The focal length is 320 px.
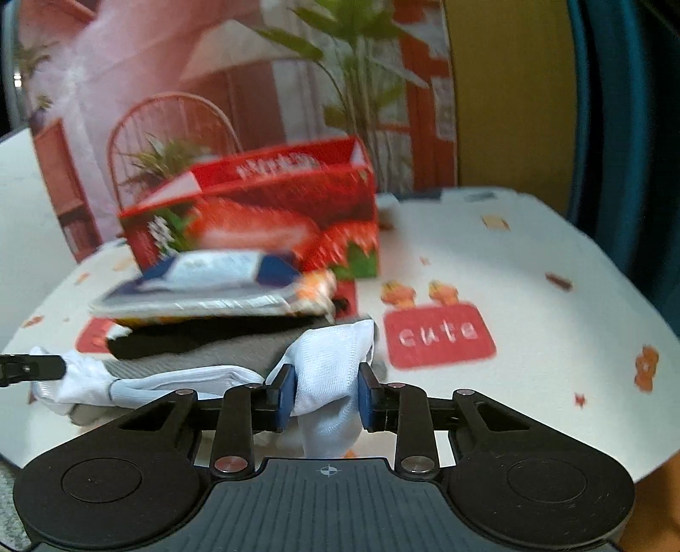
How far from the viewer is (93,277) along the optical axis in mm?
515

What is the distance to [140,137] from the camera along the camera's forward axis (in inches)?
25.88

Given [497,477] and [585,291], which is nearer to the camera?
[497,477]

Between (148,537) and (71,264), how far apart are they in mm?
1304

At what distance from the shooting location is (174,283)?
0.248m

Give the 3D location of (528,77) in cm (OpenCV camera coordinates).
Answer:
(43.7, -48.1, 46.6)

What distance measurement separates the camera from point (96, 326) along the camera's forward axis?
14.41 inches

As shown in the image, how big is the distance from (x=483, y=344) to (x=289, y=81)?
660 mm

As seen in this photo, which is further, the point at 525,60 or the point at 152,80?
the point at 152,80

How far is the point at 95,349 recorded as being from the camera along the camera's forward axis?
322mm

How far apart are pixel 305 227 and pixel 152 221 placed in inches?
7.33

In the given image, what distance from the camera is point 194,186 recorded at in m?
0.515

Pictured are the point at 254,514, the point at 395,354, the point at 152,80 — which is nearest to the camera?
the point at 254,514

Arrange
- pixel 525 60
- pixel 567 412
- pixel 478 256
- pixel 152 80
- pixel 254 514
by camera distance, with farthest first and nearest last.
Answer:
1. pixel 152 80
2. pixel 525 60
3. pixel 478 256
4. pixel 567 412
5. pixel 254 514

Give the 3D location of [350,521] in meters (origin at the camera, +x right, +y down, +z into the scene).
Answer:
(0.004, 0.037, 0.043)

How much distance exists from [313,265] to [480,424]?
29.9 centimetres

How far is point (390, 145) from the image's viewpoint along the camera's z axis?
2.174 ft

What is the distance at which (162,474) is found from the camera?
4.9 centimetres

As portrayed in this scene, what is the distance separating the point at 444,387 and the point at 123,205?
0.948 metres

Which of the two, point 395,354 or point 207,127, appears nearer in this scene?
point 395,354

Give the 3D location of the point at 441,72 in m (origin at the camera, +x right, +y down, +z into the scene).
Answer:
(0.252, -0.499, 0.546)

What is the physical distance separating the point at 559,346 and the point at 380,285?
20.0 centimetres

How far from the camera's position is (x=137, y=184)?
738 mm
